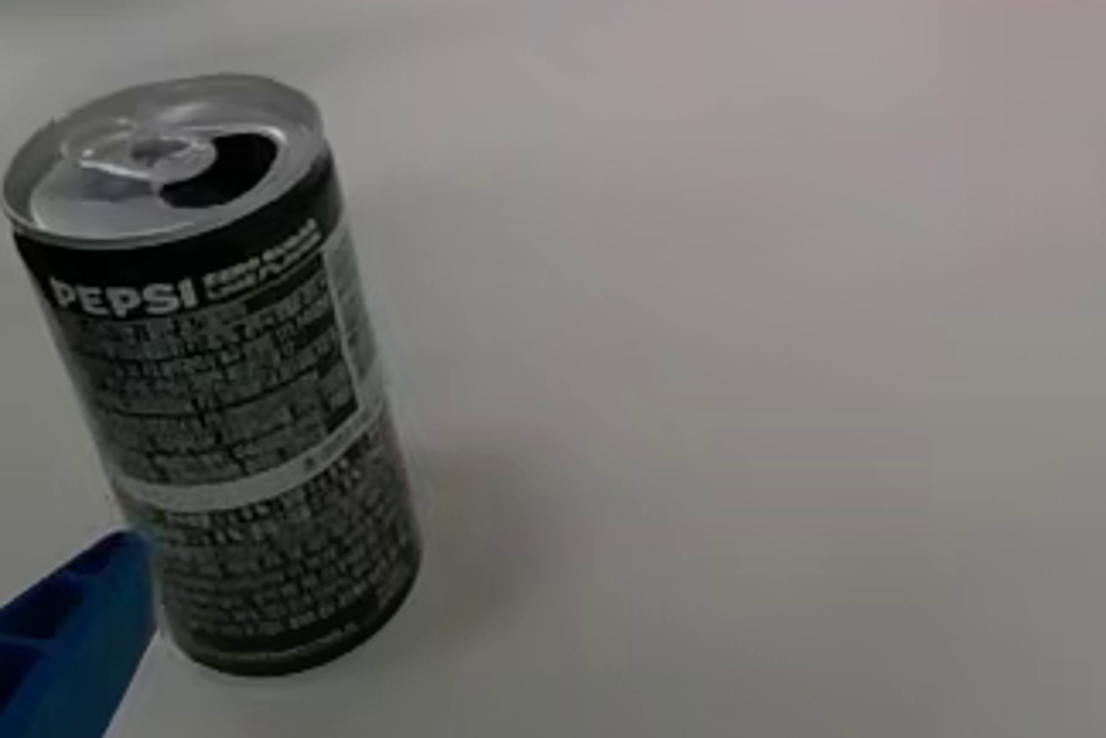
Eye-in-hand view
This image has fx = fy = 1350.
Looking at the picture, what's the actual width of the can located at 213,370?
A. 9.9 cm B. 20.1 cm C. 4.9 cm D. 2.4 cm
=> C. 4.9 cm
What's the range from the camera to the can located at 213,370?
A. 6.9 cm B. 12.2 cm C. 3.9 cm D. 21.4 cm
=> D. 21.4 cm
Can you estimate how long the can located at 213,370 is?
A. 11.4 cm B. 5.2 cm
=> A. 11.4 cm
